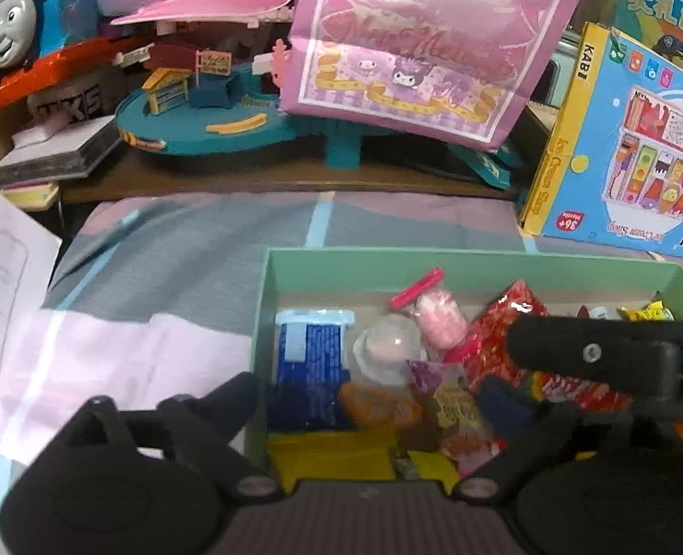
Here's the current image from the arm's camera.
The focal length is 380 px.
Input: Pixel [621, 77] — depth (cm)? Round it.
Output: 24 centimetres.
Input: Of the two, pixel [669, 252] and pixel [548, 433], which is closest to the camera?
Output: Pixel [548, 433].
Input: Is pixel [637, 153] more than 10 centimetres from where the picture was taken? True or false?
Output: True.
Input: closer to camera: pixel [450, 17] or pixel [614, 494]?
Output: Pixel [614, 494].
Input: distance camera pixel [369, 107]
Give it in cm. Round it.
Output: 30 centimetres.
